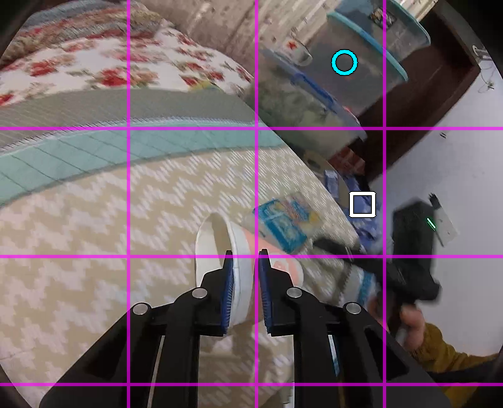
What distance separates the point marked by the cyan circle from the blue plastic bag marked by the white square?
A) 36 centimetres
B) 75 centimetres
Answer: B) 75 centimetres
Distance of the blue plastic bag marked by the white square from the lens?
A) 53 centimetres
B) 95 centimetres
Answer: B) 95 centimetres
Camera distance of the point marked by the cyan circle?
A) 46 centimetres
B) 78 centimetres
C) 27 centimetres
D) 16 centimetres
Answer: A) 46 centimetres
